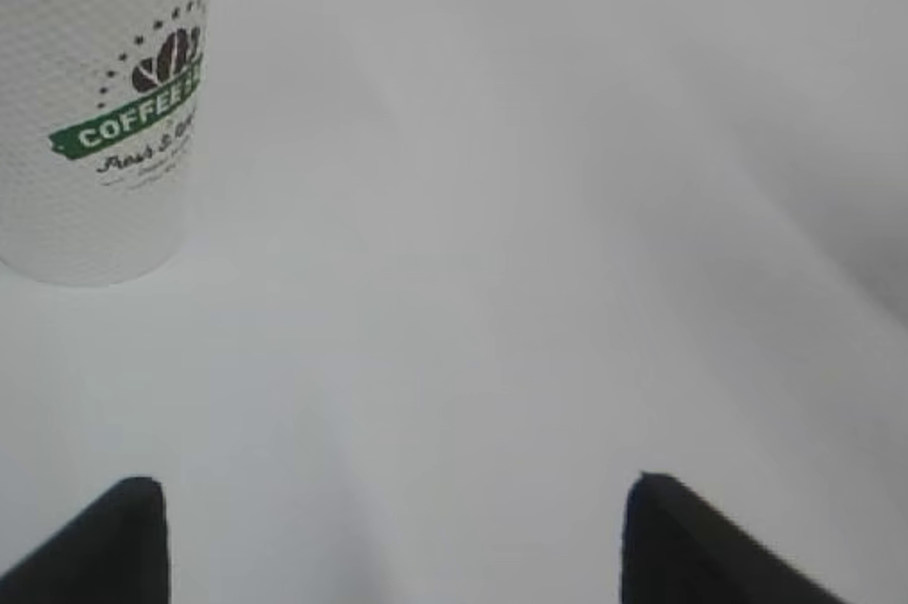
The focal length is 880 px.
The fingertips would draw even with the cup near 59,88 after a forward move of 97mm.
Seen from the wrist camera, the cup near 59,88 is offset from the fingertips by 73mm to the left.
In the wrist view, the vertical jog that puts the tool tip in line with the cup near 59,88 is 49mm up.
